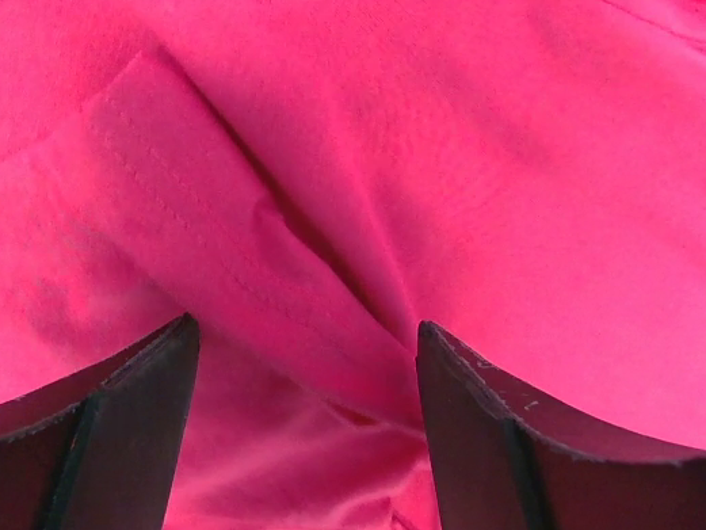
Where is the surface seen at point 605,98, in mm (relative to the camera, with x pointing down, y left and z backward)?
(-50, -76, -163)

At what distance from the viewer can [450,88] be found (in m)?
0.149

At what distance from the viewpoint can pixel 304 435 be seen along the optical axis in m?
0.172

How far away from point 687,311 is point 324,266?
0.147 m

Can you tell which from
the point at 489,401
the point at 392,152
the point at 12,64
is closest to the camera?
the point at 489,401

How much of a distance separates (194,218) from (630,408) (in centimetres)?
18.9

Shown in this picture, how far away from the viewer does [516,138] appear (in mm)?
161

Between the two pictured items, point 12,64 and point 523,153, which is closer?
point 12,64

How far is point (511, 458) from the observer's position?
0.247ft

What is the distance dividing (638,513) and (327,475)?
142 millimetres

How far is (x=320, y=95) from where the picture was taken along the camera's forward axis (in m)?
0.140

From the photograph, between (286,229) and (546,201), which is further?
(546,201)

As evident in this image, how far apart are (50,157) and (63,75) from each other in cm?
2.0

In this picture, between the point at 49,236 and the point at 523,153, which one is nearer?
the point at 49,236

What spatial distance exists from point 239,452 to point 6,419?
0.332 feet

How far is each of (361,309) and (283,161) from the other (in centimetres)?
5.0

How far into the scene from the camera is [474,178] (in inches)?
6.39

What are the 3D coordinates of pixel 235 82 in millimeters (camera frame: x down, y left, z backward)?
(-46, 30, -132)

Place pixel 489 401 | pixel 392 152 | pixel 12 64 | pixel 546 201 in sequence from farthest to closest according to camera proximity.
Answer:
pixel 546 201, pixel 392 152, pixel 12 64, pixel 489 401

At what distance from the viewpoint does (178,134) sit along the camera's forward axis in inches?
5.08

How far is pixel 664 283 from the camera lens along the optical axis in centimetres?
19.9

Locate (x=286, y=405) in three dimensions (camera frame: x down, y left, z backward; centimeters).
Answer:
(4.4, 2.1, -16.6)

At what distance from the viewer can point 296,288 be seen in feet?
0.490
